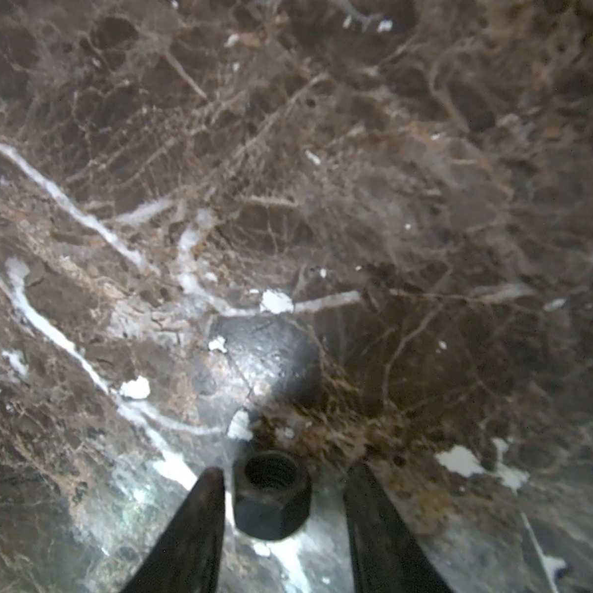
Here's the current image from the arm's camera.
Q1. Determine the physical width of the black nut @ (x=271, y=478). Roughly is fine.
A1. about 2 cm

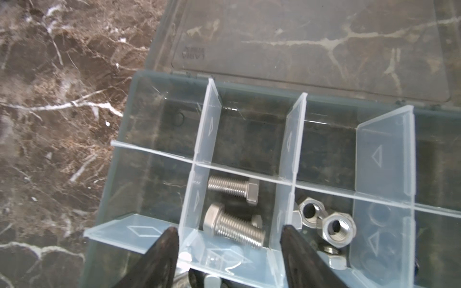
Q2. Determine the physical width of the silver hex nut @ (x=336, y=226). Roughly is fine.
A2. about 3 cm

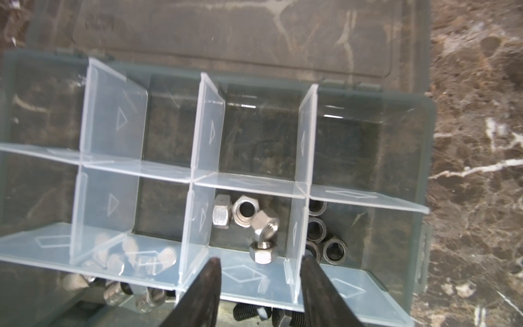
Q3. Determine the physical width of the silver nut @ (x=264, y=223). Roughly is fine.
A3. about 2 cm

